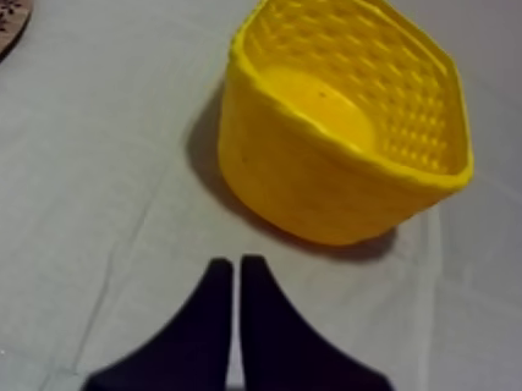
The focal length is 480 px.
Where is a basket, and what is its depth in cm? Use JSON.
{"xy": [345, 115], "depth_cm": 43.6}
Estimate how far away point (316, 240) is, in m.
0.33
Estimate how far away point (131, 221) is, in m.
0.29
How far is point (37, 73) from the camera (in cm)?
34.6
